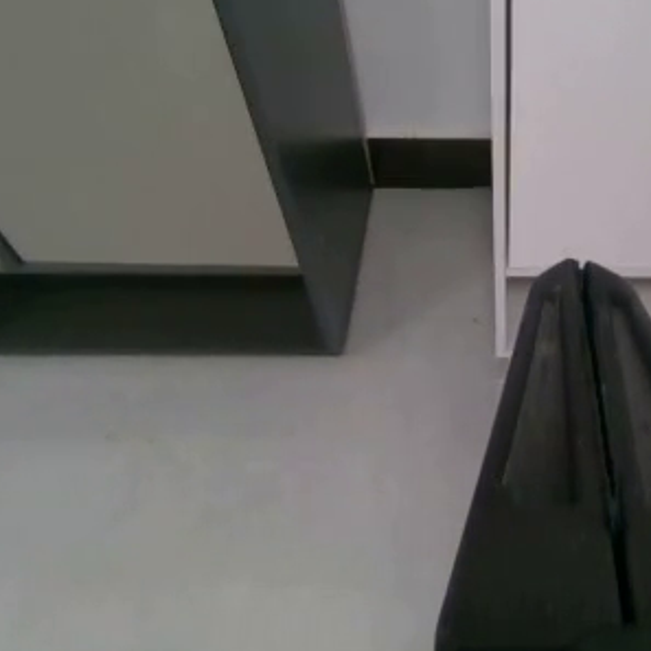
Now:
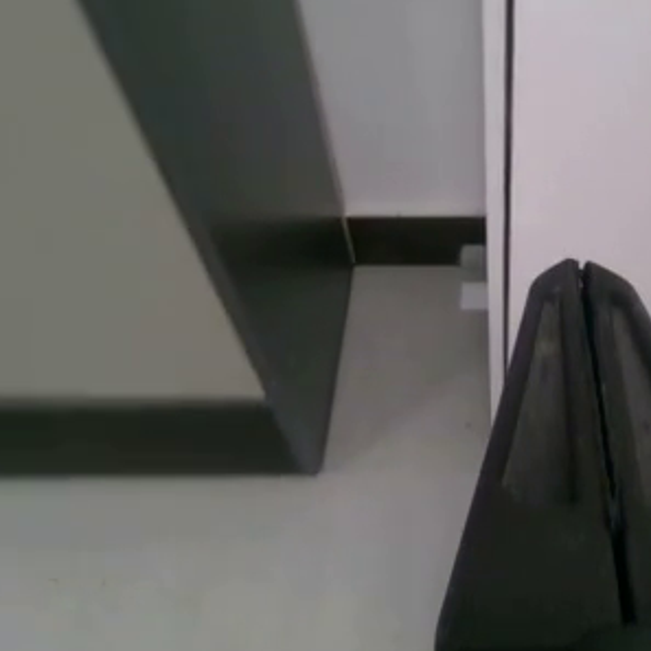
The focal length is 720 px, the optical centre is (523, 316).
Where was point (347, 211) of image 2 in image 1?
[368, 133]
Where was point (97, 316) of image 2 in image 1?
[163, 180]
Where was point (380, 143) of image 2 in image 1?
[399, 66]
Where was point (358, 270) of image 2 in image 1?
[377, 191]
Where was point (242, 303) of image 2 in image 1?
[285, 169]
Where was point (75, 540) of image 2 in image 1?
[130, 405]
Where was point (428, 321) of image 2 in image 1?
[441, 234]
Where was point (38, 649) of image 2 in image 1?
[101, 490]
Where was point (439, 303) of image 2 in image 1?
[451, 219]
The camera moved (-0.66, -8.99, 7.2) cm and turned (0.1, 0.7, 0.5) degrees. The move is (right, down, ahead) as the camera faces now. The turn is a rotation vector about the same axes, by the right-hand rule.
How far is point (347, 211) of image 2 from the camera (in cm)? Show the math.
Match in image 1: (368, 133)
Lens distortion: small
With the camera's turn undone = (368, 133) rotated by (-0.1, -0.7, -0.5) degrees = (357, 135)
Disparity in y = 135 − 211 = -76 px
Pixels from centre = 135 − 316 = -181 px
Depth = (focal length × move down − pixels from centre × move ahead) ÷ disparity = (720 × (-8.99) − (-181) × 7.2) ÷ (-76) = (-6472.8 − (-1303.2)) ÷ (-76) = -5169.6 ÷ (-76) = 68.0 cm
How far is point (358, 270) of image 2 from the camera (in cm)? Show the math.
Match in image 1: (377, 191)
Lens distortion: small
With the camera's turn undone = (377, 191) rotated by (-0.1, -0.7, -0.5) degrees = (367, 193)
Disparity in y = 193 − 270 = -77 px
Pixels from centre = 193 − 316 = -123 px
Depth = (focal length × move down − pixels from centre × move ahead) ÷ disparity = (720 × (-8.99) − (-123) × 7.2) ÷ (-77) = (-6472.8 − (-885.6)) ÷ (-77) = -5587.2 ÷ (-77) = 72.6 cm
